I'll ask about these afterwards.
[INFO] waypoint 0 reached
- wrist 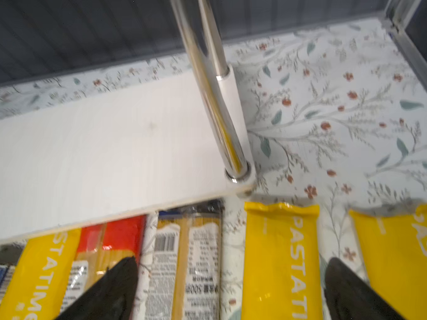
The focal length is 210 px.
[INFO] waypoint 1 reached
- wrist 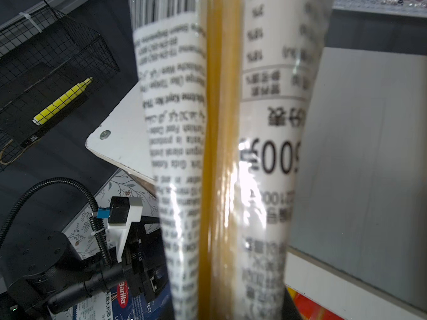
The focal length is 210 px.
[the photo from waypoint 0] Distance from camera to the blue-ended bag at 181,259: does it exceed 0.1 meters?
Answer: Yes
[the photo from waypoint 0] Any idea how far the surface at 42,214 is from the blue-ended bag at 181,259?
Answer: Roughly 0.181 meters
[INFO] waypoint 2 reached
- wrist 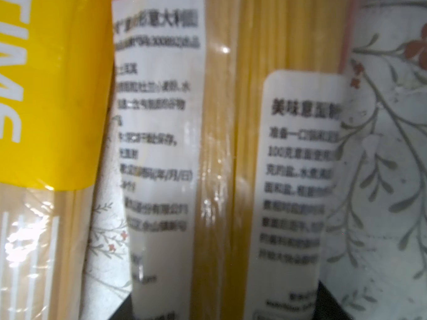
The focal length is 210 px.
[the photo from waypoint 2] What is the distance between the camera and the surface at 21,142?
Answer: Roughly 0.085 meters
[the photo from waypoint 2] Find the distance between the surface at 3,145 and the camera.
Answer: Roughly 0.085 meters
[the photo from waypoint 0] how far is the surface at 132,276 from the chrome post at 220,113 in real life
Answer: Roughly 0.111 meters
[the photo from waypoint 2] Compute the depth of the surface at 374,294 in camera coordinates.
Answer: Roughly 0.089 meters
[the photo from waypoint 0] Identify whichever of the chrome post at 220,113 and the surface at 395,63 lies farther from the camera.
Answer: The surface at 395,63
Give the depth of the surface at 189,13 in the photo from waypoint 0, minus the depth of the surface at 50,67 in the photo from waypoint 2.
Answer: 0.039 meters
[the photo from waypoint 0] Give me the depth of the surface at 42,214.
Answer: Roughly 0.281 meters
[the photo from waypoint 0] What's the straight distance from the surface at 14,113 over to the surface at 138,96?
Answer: Roughly 0.357 meters
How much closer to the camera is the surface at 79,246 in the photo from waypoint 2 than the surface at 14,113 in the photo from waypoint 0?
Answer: 0.386 meters
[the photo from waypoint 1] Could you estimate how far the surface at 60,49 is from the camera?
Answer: Roughly 0.494 meters
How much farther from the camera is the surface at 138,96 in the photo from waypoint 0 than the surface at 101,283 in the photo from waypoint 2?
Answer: 0.213 meters
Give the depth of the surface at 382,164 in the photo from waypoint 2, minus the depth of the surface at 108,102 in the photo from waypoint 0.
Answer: -0.262 meters
